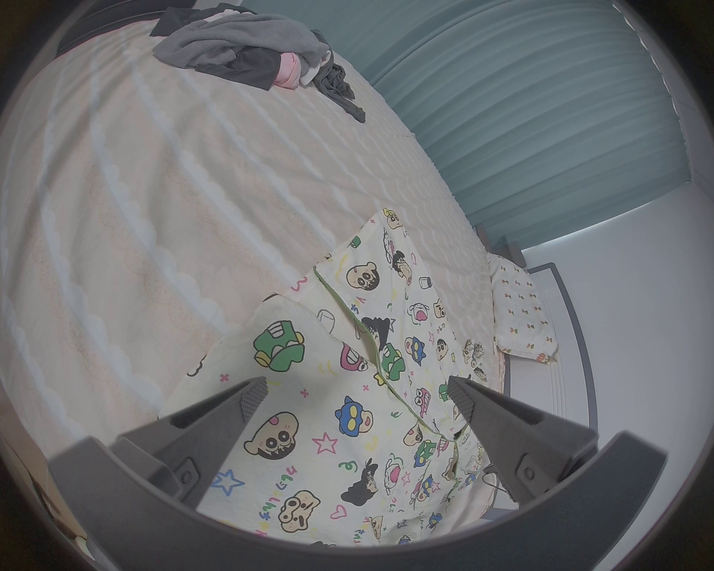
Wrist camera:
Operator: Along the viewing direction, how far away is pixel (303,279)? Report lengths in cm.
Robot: 19.5 cm.
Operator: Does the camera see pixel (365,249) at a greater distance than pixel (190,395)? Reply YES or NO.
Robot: YES.
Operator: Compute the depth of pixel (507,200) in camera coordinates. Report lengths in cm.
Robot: 112.6 cm.
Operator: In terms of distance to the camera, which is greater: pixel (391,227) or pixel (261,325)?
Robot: Pixel (391,227).
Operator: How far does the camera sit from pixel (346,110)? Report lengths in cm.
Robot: 40.2 cm.
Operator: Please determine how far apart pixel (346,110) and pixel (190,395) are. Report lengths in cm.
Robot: 63.0 cm.
